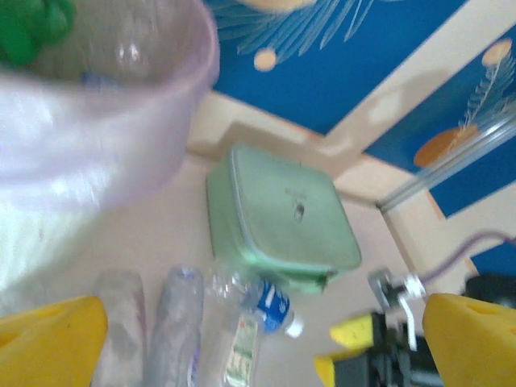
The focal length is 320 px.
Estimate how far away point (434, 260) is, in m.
0.846
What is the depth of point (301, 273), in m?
0.494
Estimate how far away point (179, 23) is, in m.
0.271
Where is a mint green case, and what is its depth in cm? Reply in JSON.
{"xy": [278, 219], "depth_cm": 49.9}
